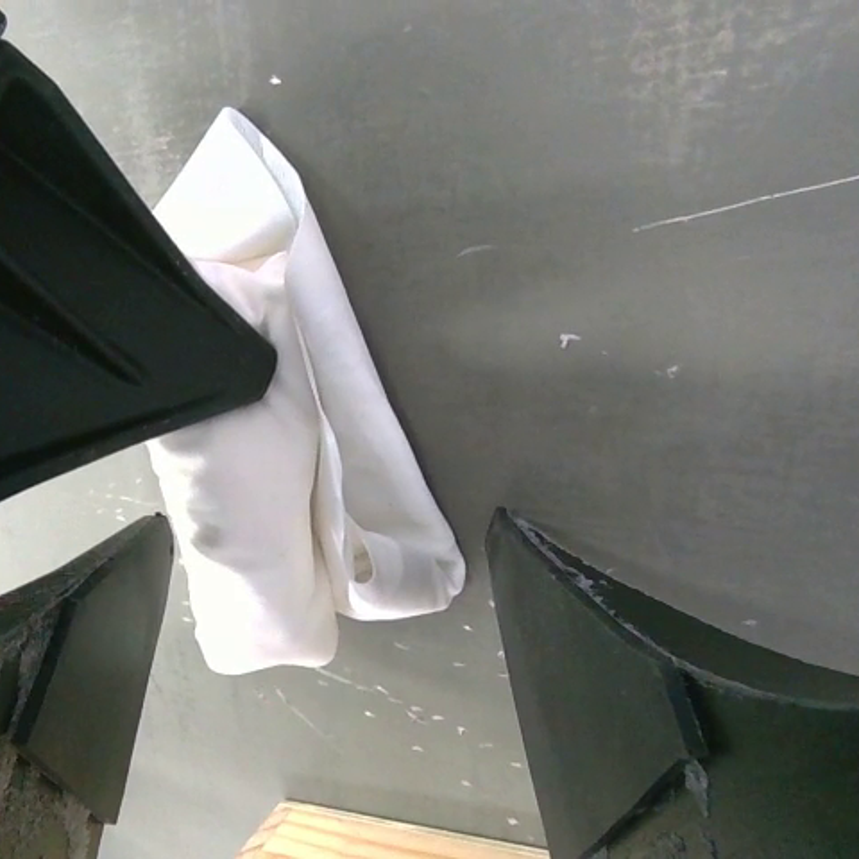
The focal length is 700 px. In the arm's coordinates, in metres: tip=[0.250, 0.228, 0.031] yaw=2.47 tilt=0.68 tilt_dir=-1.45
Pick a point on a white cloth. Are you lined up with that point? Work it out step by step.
White cloth: at (306, 519)
Where the gripper would land if it went straight down: (353, 510)
Offset right in the picture ≈ -0.011 m
Offset up in the picture ≈ -0.005 m
Picture right, in the arm's axes = (cos(yaw), sin(yaw)) = (cos(2.47), sin(2.47)) = (-0.783, 0.622)
Picture up, in the arm's axes = (-sin(yaw), cos(yaw)) = (-0.622, -0.783)
Move = offset right · picture right + offset up · picture up = -0.011 · (-0.783, 0.622) + (-0.005) · (-0.622, -0.783) = (0.012, -0.003) m
Goal = tip + move = (0.250, 0.228) + (0.012, -0.003) = (0.262, 0.225) m
Distance to move = √(0.012² + (-0.003)²) = 0.012 m
Lined up (within 0.02 m)? 0.012 < 0.02, so yes
